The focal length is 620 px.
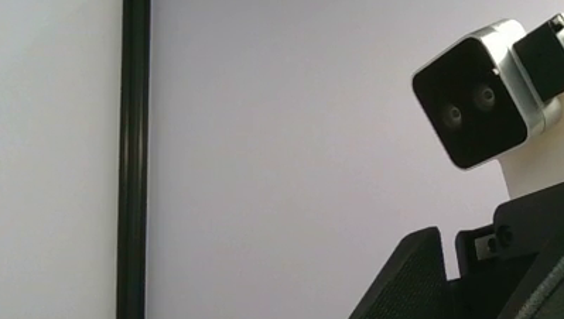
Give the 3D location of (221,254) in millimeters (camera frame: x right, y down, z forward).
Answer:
(-83, 137, 905)

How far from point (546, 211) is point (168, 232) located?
81.1 cm

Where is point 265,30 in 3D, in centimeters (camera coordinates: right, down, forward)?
(-1.8, -18.1, 92.2)

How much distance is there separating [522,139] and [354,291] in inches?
24.65

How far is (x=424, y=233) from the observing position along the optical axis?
223mm

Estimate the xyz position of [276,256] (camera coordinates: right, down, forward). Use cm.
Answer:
(-0.6, 13.4, 86.2)

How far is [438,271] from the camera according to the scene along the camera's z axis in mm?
218

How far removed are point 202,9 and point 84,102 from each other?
217 millimetres

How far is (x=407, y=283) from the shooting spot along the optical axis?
8.25 inches

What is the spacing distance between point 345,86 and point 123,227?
1.274 feet

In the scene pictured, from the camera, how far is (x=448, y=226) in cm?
74.7

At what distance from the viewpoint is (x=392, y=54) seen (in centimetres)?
82.3

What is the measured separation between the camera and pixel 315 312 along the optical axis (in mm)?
821

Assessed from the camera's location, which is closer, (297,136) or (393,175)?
(393,175)

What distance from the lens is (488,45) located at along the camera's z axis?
0.200m

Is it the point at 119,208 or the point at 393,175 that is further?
the point at 119,208

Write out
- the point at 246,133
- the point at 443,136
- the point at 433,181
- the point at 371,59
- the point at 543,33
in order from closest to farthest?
the point at 543,33 < the point at 443,136 < the point at 433,181 < the point at 371,59 < the point at 246,133

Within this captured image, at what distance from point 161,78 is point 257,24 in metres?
0.175

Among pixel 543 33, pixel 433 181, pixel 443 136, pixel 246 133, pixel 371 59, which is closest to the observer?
pixel 543 33

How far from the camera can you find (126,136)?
98.3 cm

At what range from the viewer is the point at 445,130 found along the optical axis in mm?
225

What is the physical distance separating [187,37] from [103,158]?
216 mm

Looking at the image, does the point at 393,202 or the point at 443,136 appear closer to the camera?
the point at 443,136
